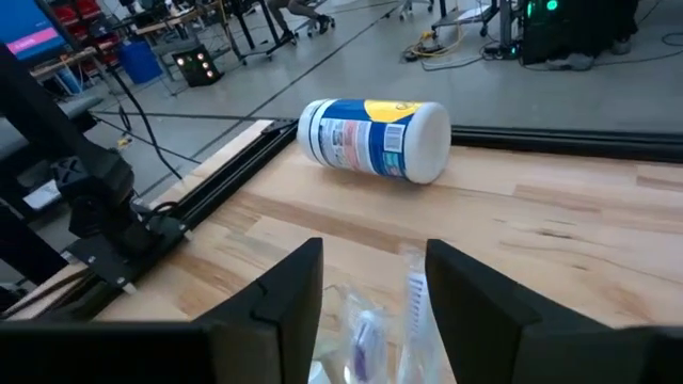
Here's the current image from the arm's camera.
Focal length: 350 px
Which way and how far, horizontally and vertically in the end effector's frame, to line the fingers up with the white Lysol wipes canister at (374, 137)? 3 centimeters to the right and 3 centimeters down
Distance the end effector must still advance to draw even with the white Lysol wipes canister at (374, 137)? 36 centimeters
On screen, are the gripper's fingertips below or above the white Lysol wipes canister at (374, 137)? below
